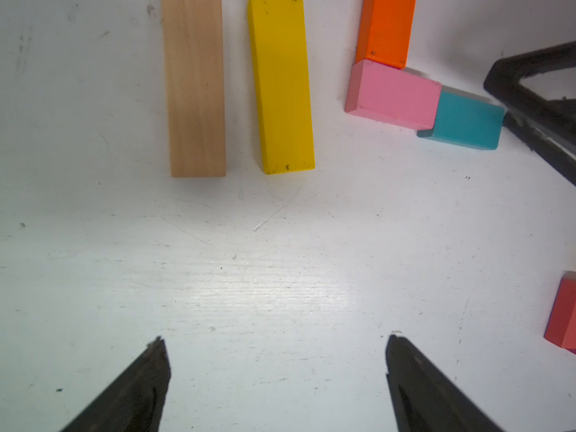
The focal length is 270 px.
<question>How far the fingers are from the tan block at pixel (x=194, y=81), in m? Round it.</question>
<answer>approximately 0.13 metres</answer>
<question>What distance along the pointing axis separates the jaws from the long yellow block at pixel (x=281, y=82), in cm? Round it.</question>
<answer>approximately 10 centimetres</answer>
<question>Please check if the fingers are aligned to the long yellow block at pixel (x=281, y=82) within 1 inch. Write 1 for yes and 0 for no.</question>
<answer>0</answer>
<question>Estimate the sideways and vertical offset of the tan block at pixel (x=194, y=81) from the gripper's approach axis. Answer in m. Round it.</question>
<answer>0.05 metres left / 0.08 metres up</answer>
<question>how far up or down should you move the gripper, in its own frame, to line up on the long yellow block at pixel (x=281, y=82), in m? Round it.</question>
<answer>0.08 metres up</answer>
